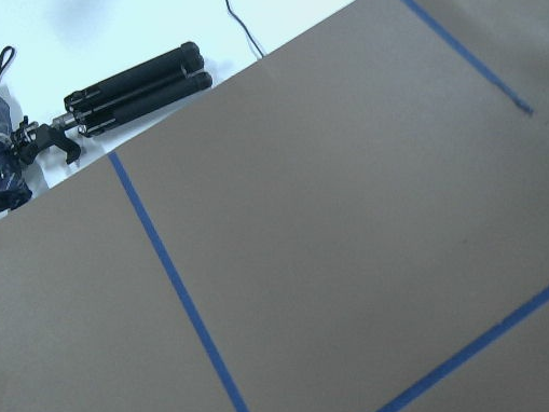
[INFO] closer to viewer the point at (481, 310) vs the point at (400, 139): the point at (481, 310)
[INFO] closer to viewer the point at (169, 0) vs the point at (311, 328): the point at (311, 328)
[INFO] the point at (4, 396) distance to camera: 49.9 centimeters
